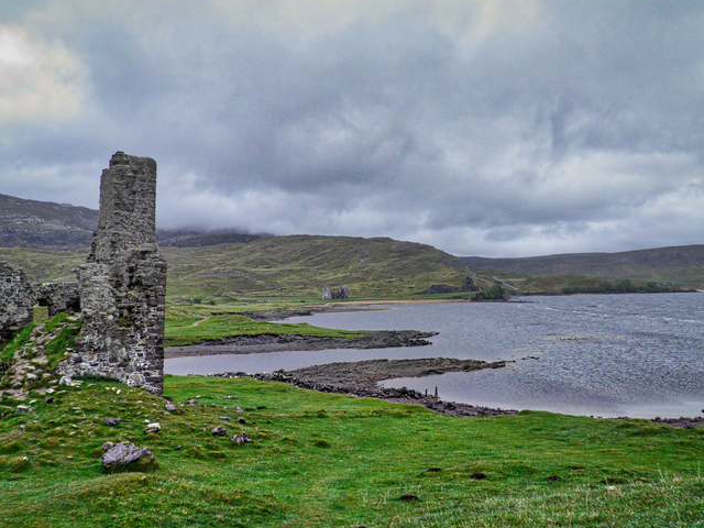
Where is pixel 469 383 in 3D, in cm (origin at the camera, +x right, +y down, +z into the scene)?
(1878, 1926, 6774)

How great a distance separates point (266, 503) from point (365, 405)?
31.8m

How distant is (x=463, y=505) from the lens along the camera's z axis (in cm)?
1542

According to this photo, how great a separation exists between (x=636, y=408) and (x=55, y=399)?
60.9 m

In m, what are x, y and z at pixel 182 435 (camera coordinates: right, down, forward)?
(-8.59, 8.68, 21.33)

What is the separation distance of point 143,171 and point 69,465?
62.7 feet

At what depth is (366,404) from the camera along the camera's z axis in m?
47.4

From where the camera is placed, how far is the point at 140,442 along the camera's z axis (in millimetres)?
19560

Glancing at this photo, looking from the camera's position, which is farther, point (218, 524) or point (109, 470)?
point (109, 470)

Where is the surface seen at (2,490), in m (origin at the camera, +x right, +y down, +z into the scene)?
(-11.39, 7.39, 13.75)

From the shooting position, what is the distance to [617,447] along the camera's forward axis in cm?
2853

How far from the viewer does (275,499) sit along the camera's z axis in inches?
633

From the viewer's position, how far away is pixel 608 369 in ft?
249

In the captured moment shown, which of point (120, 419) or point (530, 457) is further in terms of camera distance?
point (530, 457)

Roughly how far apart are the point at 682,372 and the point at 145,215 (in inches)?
3388

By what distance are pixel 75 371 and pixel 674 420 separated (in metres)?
56.6

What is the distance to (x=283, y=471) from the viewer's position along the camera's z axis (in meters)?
20.5

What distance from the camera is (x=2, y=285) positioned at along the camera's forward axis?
31.1 metres

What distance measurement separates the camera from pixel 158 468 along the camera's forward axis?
651 inches

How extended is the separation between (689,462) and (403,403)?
1239 inches

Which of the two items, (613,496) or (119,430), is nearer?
(613,496)

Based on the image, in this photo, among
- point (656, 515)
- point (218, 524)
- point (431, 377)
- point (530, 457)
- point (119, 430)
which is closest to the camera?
point (656, 515)

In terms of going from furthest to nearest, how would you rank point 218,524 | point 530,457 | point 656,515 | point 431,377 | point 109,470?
point 431,377, point 530,457, point 109,470, point 218,524, point 656,515
